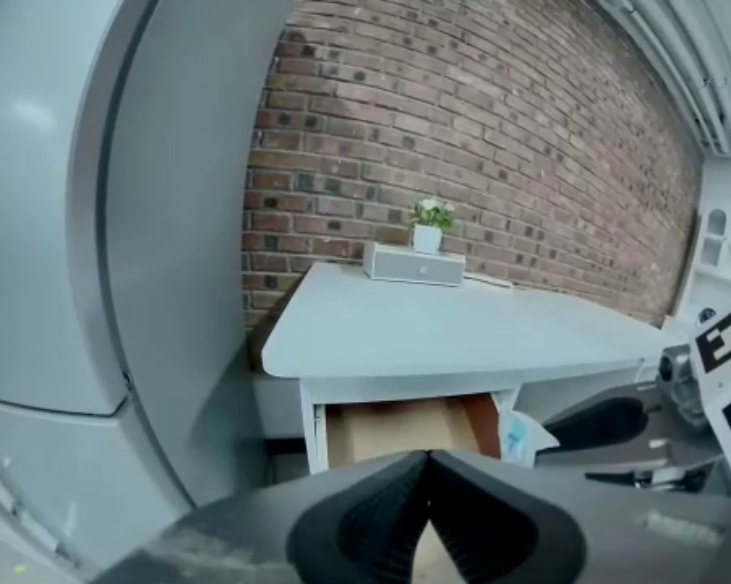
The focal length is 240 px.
[INFO] camera-to-small white box seen at (417,261) distance: 56.2 cm
[INFO] estimated depth of the spot at (367,352): 22.6 cm
[INFO] depth at the potted plant seen at (430,218): 58.7 cm
[INFO] distance the spot at (435,270) to the potted plant seen at (430,218): 13.3 cm
[INFO] the spot at (209,343) to the small white box seen at (417,261) dist: 46.8 cm
[INFO] z offset the spot at (619,206) from the spot at (334,265): 13.8 cm
